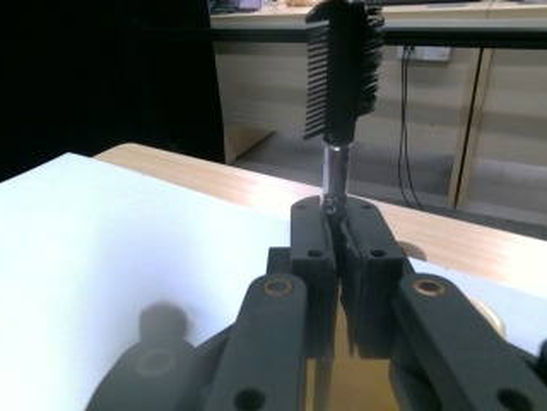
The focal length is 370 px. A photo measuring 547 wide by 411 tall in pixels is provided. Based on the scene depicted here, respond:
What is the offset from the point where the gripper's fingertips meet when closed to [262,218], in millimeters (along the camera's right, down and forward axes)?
(-28, 8, 293)

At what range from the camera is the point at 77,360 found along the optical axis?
0.28 meters

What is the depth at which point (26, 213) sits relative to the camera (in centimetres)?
47.4

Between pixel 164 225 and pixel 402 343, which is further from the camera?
pixel 164 225

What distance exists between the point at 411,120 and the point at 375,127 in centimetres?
14.5

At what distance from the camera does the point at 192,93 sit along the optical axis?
1.39 m

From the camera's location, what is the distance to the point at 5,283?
1.190 ft

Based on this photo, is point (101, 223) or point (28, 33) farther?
point (28, 33)

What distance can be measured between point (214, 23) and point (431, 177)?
1.06m

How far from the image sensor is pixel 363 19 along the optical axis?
0.256 ft

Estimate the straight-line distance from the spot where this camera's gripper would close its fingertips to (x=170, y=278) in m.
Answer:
0.26

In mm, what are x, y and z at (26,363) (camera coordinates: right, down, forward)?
(-180, 116, 282)

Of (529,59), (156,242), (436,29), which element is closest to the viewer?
(156,242)

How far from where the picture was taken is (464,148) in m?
1.33

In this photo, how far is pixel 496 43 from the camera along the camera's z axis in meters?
0.79

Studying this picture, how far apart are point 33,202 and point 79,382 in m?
0.32

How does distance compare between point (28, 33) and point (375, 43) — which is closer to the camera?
point (375, 43)

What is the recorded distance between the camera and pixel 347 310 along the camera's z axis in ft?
0.28

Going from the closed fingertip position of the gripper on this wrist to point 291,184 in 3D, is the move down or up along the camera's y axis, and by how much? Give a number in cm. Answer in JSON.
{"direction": "up", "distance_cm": 3.5}

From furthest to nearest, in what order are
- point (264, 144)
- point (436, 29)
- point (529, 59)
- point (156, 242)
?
point (264, 144) > point (529, 59) > point (436, 29) > point (156, 242)

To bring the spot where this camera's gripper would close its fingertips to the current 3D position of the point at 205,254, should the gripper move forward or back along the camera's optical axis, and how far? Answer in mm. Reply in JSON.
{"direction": "forward", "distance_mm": 252}

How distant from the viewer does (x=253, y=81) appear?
167.1 centimetres

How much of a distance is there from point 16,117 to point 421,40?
1172 mm

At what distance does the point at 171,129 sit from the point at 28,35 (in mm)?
561

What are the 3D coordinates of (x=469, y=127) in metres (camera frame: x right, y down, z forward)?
(0.705, -0.280, 1.288)

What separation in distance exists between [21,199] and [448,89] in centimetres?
126.3

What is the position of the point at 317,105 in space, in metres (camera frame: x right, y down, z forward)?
(0.011, -0.024, 0.090)
